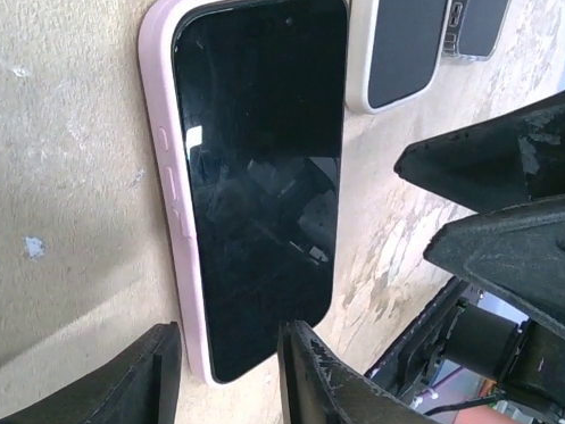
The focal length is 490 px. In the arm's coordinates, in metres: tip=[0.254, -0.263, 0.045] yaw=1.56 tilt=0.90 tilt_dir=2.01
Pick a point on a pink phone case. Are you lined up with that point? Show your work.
Pink phone case: at (164, 16)
Spot straight below the gripper: (151, 286)
Offset right in the picture ~ 0.002 m
Offset up in the picture ~ 0.086 m
Picture right, in the arm's axes = (cos(yaw), sin(yaw)) = (cos(1.56), sin(1.56)) = (0.011, 1.000)
Picture up, in the arm's axes = (-sin(yaw), cos(yaw)) = (-1.000, 0.011)
Move = offset right * picture right + offset up * picture up = 0.002 * (0.011, 1.000) + 0.086 * (-1.000, 0.011) = (-0.086, 0.003) m
Goal = tip + move = (0.254, -0.263) + (-0.086, 0.003) = (0.168, -0.260) m
Distance to move = sqrt((-0.086)**2 + 0.003**2) = 0.086 m
Lined up (within 0.02 m)? 0.086 >= 0.02, so no
